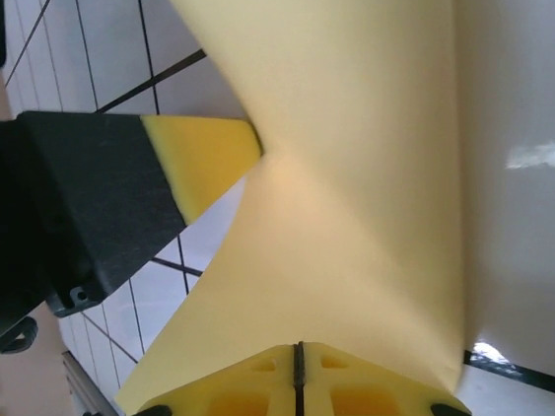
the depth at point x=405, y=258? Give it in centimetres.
roughly 10.0 cm
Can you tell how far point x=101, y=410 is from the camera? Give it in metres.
roughly 0.475 m
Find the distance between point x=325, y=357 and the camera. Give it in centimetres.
roughly 8.0 cm
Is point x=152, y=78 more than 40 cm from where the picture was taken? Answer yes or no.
no
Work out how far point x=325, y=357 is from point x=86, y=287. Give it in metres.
roughly 0.086 m
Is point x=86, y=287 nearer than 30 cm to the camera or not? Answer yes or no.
yes
